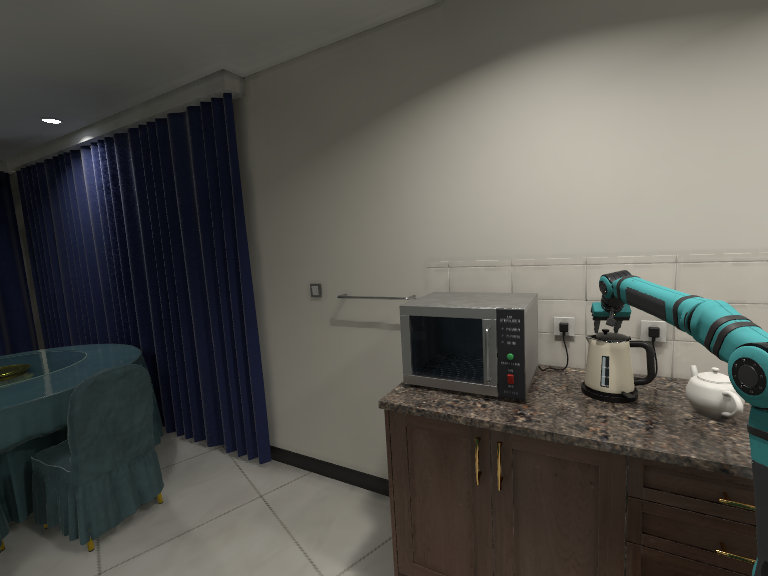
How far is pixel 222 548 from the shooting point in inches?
75.34

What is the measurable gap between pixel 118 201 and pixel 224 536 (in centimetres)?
268.3

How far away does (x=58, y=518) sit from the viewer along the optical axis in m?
2.016

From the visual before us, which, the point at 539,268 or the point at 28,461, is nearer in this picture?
the point at 539,268

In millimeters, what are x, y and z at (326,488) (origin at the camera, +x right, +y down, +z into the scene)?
(-362, 1261, 2338)

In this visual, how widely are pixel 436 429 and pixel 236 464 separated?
194.3 cm

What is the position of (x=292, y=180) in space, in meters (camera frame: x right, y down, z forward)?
(-0.560, -0.658, 2.276)

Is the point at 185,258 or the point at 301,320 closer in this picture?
the point at 301,320

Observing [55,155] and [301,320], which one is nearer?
[301,320]

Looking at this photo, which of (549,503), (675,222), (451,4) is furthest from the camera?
(451,4)

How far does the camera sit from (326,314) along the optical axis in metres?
2.289

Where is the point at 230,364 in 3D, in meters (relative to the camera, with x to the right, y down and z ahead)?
(-1.085, 0.541, 2.626)

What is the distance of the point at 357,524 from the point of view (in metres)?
2.023

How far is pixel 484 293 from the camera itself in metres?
1.696

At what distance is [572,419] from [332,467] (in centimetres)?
171.0

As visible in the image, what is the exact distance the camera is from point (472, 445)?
1.308 m

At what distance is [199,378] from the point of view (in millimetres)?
2808

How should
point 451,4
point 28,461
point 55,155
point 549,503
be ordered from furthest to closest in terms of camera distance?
1. point 55,155
2. point 28,461
3. point 451,4
4. point 549,503

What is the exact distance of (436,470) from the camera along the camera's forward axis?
1.401 metres

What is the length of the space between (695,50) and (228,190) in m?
2.419

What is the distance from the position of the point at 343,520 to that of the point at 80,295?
10.870ft

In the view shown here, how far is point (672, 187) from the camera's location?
1.403 m

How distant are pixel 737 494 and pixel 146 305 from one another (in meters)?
3.644
